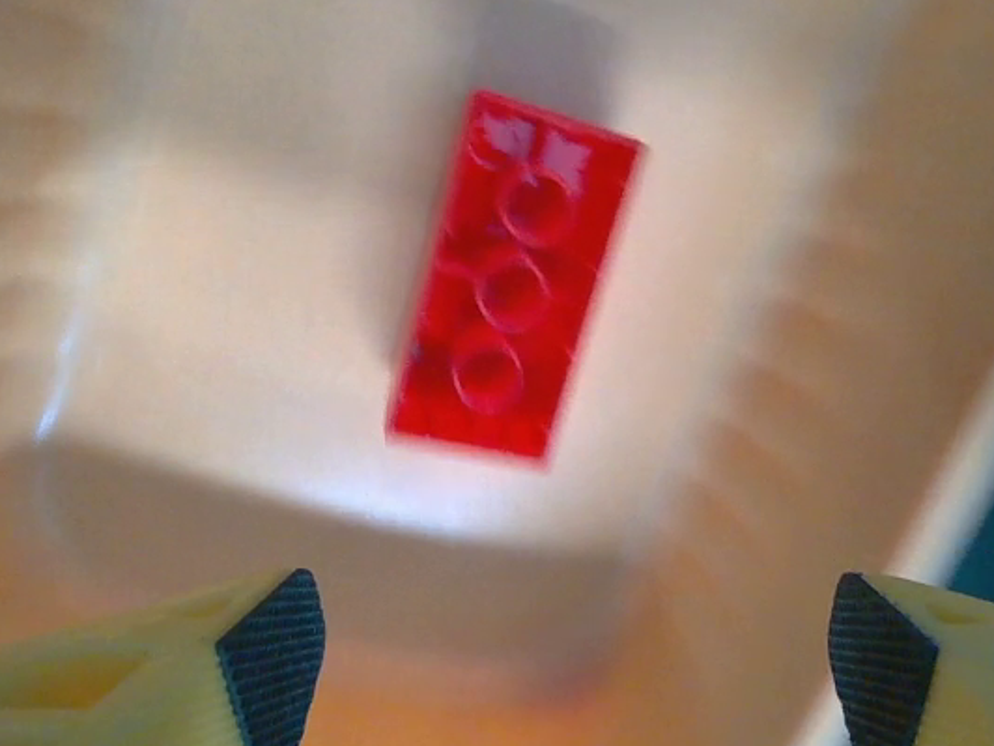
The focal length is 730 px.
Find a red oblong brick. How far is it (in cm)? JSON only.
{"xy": [514, 279], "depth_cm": 13.0}
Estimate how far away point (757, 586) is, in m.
0.145
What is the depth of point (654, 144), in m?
0.150
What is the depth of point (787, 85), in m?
0.151
